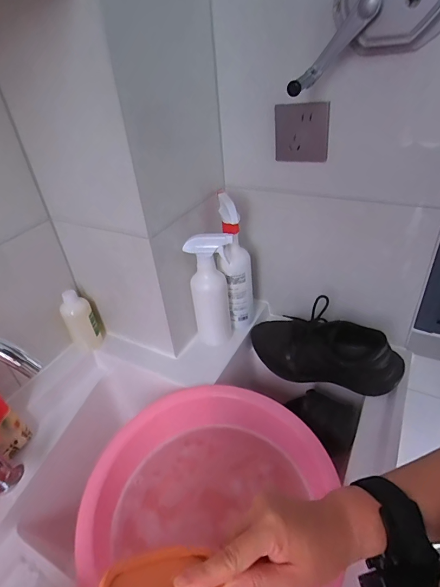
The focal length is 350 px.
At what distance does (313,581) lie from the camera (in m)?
0.266

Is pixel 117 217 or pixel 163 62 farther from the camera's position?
pixel 163 62

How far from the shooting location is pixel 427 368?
727 millimetres

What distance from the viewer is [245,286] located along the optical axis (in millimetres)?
697

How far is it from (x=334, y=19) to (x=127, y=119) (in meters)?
0.442

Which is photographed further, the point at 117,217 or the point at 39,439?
the point at 39,439

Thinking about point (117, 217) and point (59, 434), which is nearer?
point (117, 217)

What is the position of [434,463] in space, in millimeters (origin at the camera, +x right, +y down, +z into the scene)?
(212, 167, 351)

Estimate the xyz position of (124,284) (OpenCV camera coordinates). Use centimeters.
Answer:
(-17.6, -1.6, 65.3)

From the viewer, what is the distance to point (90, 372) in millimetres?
728

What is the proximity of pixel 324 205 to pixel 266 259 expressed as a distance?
18.8cm

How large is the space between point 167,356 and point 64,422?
225mm

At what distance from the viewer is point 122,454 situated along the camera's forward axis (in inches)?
23.16

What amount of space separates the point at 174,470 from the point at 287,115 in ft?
1.987

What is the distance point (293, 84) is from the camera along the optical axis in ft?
1.402

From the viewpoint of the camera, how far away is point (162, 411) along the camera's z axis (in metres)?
0.624

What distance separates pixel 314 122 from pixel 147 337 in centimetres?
48.5

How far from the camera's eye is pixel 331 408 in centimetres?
60.3

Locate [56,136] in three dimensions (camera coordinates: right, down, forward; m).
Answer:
(-0.240, -0.230, 0.520)

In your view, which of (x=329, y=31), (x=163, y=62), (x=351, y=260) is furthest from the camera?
(x=351, y=260)

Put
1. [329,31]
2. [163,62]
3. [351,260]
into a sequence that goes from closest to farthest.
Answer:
[329,31] < [163,62] < [351,260]

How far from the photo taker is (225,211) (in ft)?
2.002

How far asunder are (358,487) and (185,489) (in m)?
0.330
